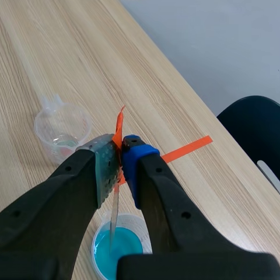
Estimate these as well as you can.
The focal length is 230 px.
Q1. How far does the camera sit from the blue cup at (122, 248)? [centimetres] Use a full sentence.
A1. From the lens, the blue cup at (122, 248) is about 37.9 centimetres away.

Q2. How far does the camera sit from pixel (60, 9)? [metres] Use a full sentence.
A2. Pixel (60, 9) appears at a camera distance of 0.691 metres.

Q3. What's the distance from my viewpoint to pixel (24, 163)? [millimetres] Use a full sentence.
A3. The camera is separated from pixel (24, 163) by 425 millimetres.

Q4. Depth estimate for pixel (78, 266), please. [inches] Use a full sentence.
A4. Pixel (78, 266) appears at a camera distance of 14.2 inches.

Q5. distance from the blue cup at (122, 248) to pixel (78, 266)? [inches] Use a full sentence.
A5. The estimated distance from pixel (78, 266) to the blue cup at (122, 248) is 2.9 inches.

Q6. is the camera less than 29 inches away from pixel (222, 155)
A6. yep

